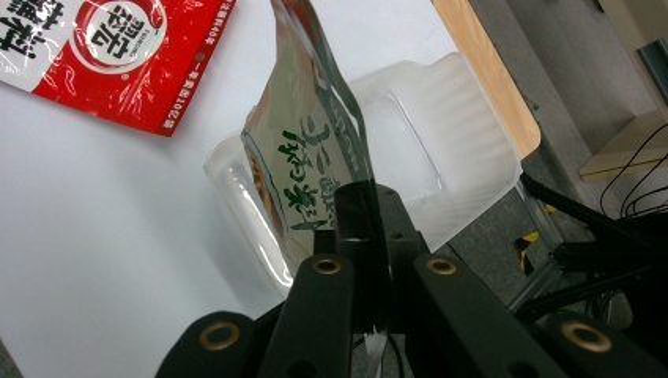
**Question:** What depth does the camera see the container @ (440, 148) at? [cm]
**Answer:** 35.7 cm

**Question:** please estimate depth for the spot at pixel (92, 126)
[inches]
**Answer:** 10.2 in

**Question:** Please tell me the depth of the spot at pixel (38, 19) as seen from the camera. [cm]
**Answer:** 25.5 cm

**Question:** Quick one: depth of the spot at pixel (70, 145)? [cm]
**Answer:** 25.1 cm

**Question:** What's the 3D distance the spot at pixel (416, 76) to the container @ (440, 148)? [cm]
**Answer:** 7.9 cm

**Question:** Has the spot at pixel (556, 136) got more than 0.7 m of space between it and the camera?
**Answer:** yep

